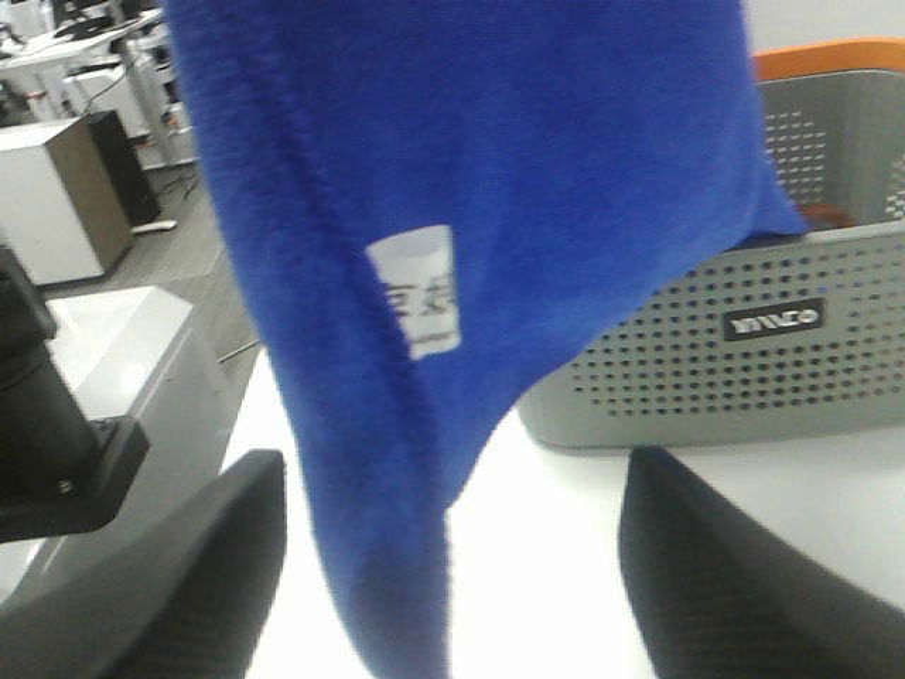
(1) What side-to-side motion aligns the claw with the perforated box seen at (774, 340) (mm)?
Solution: Estimate: 199 mm to the right.
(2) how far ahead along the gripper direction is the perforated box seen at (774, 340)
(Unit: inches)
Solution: I'd say 11.4 in.
